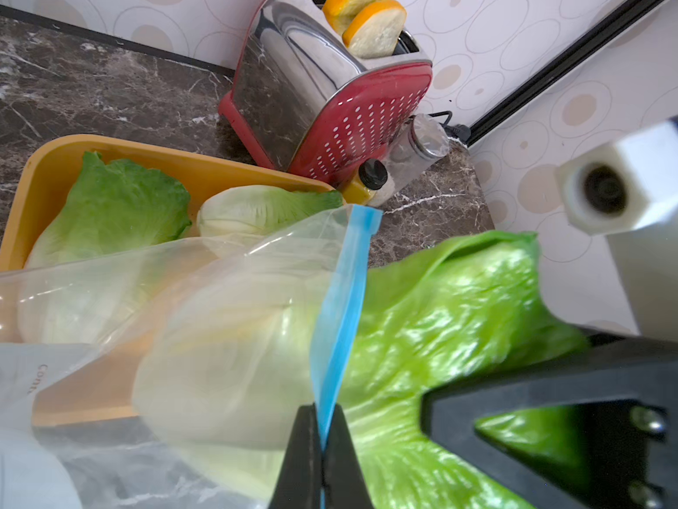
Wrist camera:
Are the camera and point x=93, y=233 separated by more than 49 cm?
A: No
B: Yes
A
From the camera's point of view, which is nearer: the small black-capped bottle at x=370, y=179 or point x=376, y=76?
A: the small black-capped bottle at x=370, y=179
B: point x=376, y=76
B
Please report the distance between the lens and point x=382, y=123.
A: 71.4 cm
B: 119.6 cm
C: 25.5 cm
D: 42.7 cm
D
Is point x=499, y=405 further away from the camera than point x=127, y=59?
A: Yes
B: No
B
Say how far point x=382, y=123 is from the small black-capped bottle at x=370, y=179.
A: 3.4 cm
B: 7.8 cm
C: 5.2 cm
B
For this image, determine the depth of point x=649, y=144.
A: 19.5 cm
B: 5.9 cm
C: 35.7 cm
D: 10.7 cm
D
